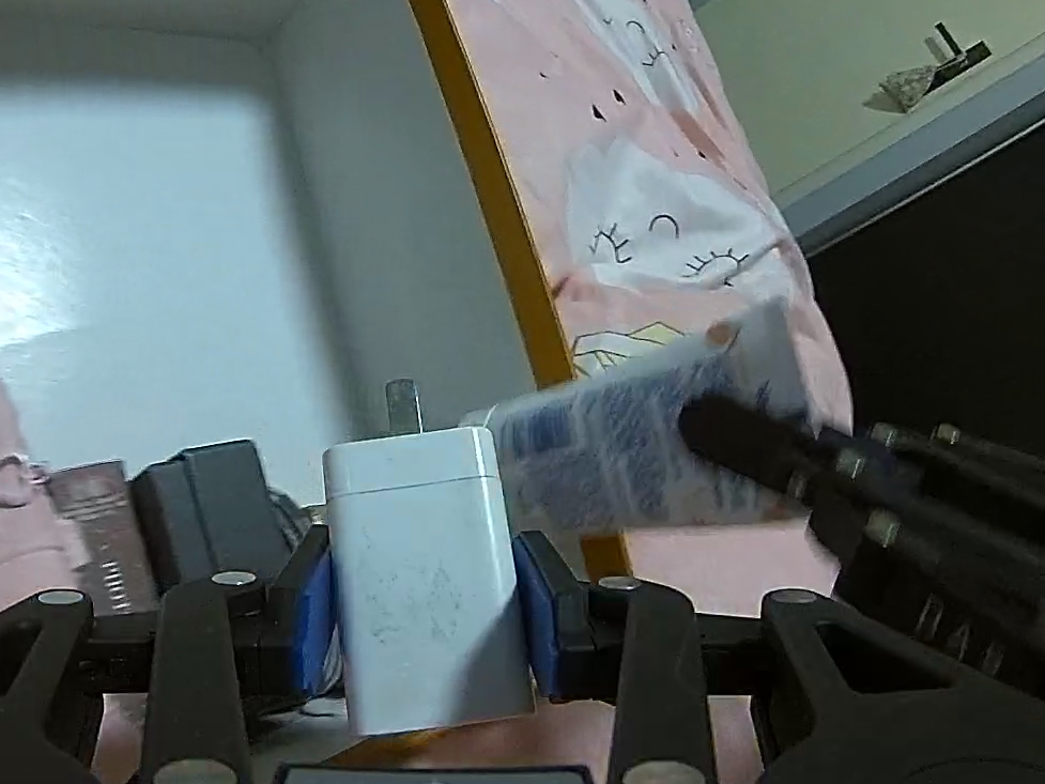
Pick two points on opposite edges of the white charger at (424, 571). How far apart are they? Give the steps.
Actual size ≈ 5.0 cm
Opposite edges: (409, 433), (443, 728)
Apparent size = √((443 - 409)² + (728 - 433)²) = 297 px
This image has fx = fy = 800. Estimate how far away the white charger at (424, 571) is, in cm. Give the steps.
Depth = focal length × actual size / apparent size = 800 × 5.0 / 297 = 13.5 cm
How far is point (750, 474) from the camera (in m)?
0.181
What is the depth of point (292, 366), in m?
0.326
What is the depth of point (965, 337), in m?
1.708
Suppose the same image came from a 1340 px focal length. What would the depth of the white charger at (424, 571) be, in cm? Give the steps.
Depth = focal length × actual size / apparent size = 1340 × 5.0 / 297 = 22.6 cm
